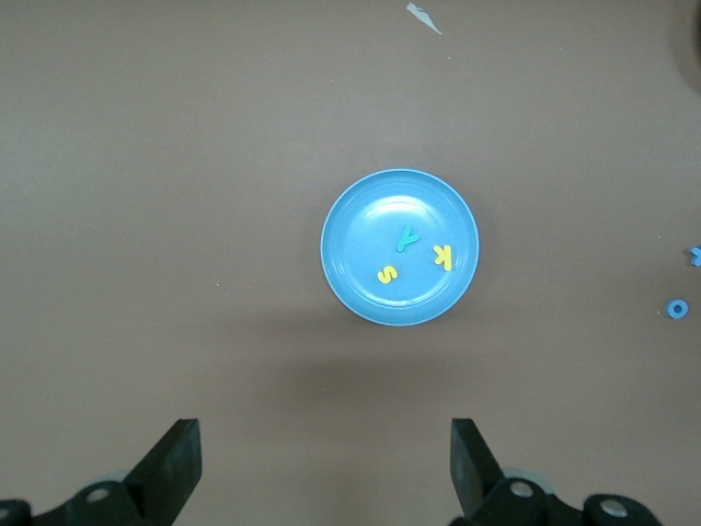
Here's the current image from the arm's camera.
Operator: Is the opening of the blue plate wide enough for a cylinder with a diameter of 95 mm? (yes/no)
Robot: Yes
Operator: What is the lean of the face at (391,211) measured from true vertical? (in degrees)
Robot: 89°
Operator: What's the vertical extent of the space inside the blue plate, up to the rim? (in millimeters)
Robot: 17 mm
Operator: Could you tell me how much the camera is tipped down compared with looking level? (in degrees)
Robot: 84°
